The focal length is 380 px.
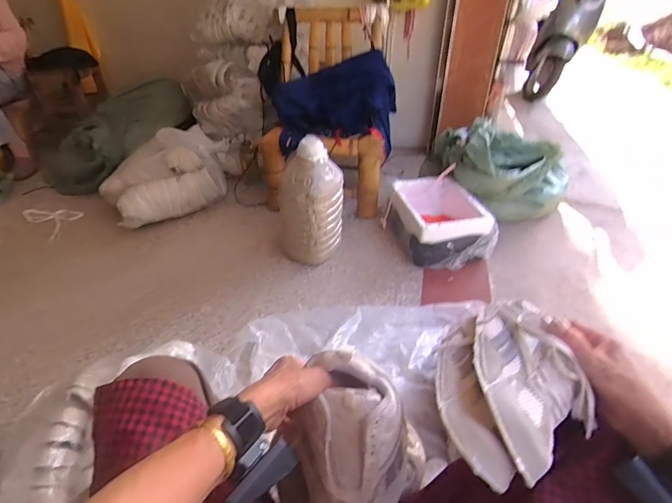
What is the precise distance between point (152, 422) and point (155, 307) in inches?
33.12

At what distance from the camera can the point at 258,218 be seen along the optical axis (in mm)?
1480

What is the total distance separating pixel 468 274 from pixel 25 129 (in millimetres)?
2279

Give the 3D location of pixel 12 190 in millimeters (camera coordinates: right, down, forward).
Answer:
(-1412, -268, 1674)

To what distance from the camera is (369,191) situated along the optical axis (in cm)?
144.3

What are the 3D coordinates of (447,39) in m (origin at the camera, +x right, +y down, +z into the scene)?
(0.477, -0.905, 1.636)

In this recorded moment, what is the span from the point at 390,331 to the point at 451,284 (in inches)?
12.13

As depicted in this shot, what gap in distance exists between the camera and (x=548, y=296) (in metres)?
1.24

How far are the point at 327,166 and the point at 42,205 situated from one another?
4.159ft

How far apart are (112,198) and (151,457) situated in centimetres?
140.5

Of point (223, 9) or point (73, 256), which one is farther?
point (223, 9)

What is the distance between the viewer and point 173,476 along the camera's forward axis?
0.28m

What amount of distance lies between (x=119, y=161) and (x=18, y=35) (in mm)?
780

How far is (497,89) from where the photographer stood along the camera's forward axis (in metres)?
1.81

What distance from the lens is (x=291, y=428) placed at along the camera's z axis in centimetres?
47.6

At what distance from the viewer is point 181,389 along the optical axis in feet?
1.38

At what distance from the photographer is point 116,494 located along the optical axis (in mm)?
251

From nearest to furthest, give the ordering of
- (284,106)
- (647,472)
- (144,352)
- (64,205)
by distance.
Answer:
(647,472) → (144,352) → (284,106) → (64,205)

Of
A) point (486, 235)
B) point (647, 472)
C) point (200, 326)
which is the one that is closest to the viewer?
point (647, 472)

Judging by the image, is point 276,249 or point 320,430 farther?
point 276,249

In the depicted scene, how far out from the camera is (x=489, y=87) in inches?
71.49

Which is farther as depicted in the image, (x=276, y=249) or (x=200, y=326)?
(x=276, y=249)

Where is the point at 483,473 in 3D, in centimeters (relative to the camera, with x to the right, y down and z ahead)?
(12.3, 18.5, 31.9)
